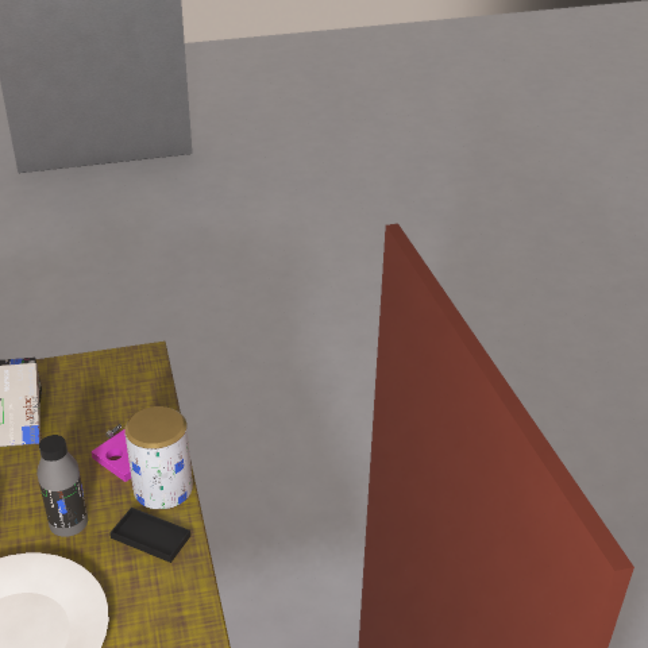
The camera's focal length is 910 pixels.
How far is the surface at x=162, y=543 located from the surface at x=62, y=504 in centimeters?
12.6 cm.
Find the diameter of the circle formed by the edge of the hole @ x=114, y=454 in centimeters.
2.2 cm.
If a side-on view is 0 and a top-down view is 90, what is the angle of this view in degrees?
35°.
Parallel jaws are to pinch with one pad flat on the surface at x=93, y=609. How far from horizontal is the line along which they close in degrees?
69°.
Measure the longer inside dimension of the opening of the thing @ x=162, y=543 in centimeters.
8.0 cm.
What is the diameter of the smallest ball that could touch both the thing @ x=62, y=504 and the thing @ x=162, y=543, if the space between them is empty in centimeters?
3.8 cm.
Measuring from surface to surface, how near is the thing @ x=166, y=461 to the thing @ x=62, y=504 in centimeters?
6.1 cm.
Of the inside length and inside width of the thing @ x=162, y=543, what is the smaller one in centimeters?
4.2 cm.
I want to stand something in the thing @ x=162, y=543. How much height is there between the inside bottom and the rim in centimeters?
0.8 cm.
